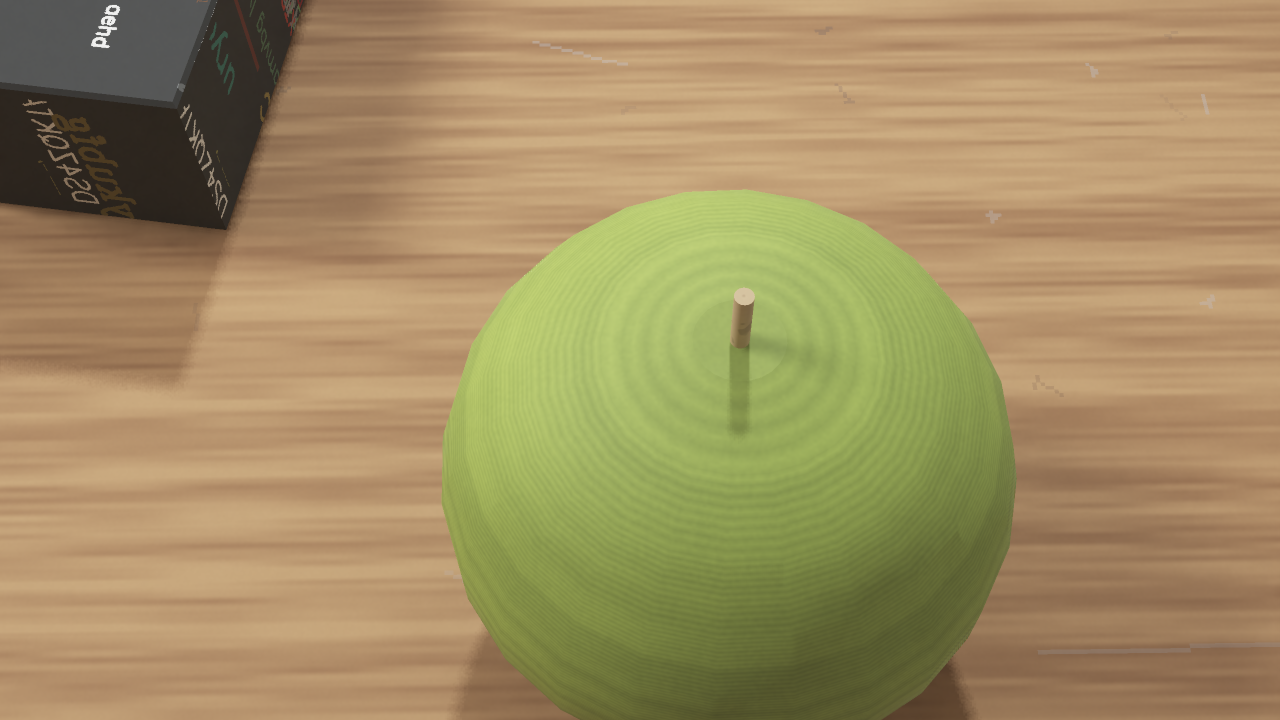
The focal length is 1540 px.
Which one's further back, the spot at pixel (914, 371) or the spot at pixel (642, 99)?
The spot at pixel (642, 99).
How far is the spot at pixel (825, 209) from where the picture was taken?
8.7 in.
Which is at a greater distance from the camera, the spot at pixel (842, 581) or the spot at pixel (196, 70)?
The spot at pixel (196, 70).
Is the spot at pixel (173, 147) further back in the scene than the spot at pixel (536, 546)? Write 1 for yes and 0 for no.
1
Roughly how far is the spot at pixel (196, 70) from the spot at pixel (173, 147) in the actual scene?
0.6 in.
